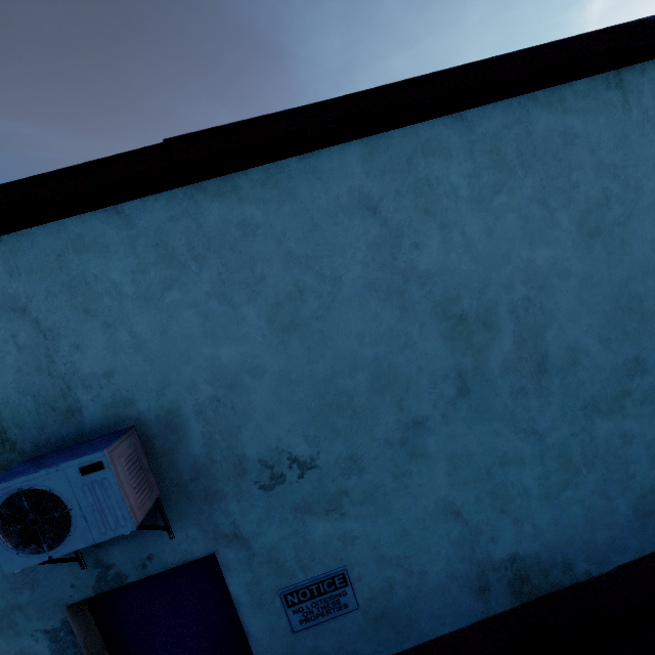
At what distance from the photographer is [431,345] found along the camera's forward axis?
2520 millimetres

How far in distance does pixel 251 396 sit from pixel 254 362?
25cm

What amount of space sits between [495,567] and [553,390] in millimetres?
1573

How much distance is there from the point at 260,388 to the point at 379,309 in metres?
1.06

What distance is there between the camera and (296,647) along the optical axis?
104 inches

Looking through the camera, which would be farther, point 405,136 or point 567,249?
point 567,249

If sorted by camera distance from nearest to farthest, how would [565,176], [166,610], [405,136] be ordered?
1. [405,136]
2. [565,176]
3. [166,610]

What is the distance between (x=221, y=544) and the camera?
2.49 metres

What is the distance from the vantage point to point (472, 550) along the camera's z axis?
2727mm

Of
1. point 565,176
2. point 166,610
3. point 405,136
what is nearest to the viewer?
point 405,136

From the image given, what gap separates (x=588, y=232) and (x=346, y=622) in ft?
12.1

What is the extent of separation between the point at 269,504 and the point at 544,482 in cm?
227

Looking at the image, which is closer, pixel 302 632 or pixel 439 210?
pixel 439 210

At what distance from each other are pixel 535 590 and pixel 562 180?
11.2ft

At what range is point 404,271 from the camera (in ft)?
8.02

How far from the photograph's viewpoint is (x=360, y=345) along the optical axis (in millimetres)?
2461

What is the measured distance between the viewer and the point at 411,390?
2.54 meters

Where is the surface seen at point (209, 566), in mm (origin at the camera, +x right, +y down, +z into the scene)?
(-966, 1954, 2678)

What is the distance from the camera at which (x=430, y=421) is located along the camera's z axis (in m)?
2.58

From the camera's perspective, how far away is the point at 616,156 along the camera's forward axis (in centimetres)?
253

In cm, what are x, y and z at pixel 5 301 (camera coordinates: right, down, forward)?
(-214, -17, 218)

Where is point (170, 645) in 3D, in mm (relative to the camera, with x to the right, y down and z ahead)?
(-1298, 2625, 2705)

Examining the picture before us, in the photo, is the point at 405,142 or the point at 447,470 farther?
the point at 447,470
